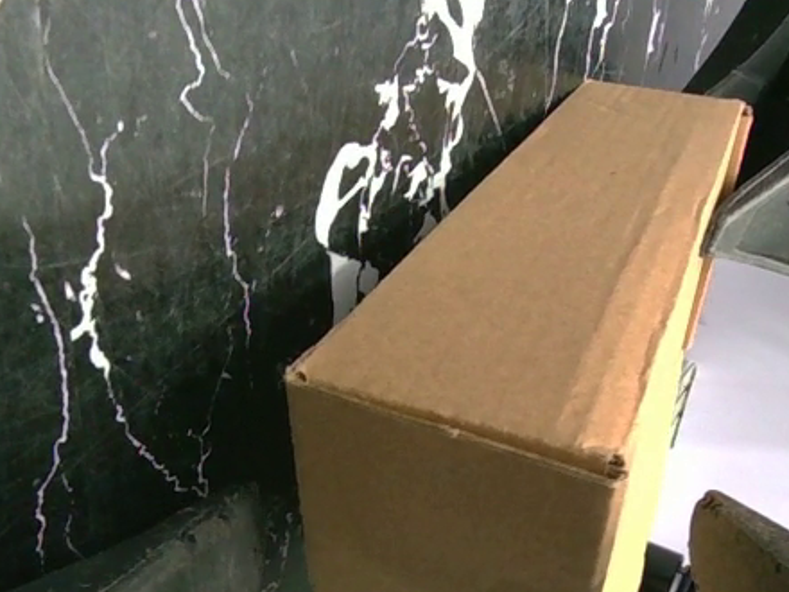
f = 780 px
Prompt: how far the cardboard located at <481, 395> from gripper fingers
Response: Approximately 1.6 inches.

